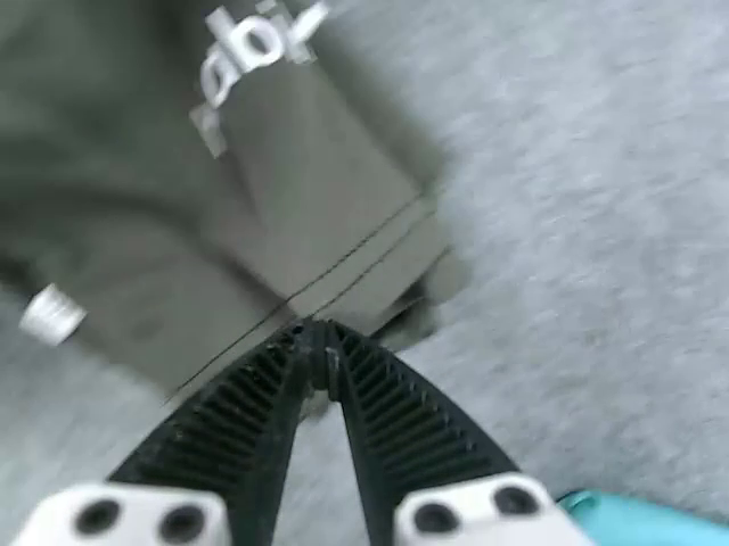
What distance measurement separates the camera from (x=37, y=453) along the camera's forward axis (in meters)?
0.229

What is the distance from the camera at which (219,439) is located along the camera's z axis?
9.0 cm

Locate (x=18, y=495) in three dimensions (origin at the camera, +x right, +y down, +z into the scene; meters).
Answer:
(-0.154, 0.105, 0.235)

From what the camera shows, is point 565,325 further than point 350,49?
Yes

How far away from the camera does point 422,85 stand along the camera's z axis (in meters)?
0.193

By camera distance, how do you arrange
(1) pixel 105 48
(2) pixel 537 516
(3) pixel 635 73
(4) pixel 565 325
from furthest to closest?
(4) pixel 565 325 → (3) pixel 635 73 → (1) pixel 105 48 → (2) pixel 537 516

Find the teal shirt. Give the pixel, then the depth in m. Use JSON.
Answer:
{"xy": [598, 505], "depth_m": 0.242}

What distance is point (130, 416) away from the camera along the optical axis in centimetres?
22.6

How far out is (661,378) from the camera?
0.243m

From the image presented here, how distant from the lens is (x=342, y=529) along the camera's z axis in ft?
0.832

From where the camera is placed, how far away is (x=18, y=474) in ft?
0.759

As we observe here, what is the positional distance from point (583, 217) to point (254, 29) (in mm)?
147

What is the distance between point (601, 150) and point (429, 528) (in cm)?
17.9

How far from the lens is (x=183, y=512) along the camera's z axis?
0.073 metres

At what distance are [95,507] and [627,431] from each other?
0.816 ft

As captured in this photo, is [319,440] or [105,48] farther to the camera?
[319,440]

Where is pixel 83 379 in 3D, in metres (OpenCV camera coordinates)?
(-0.115, 0.048, 0.219)

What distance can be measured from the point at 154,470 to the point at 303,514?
0.616 feet
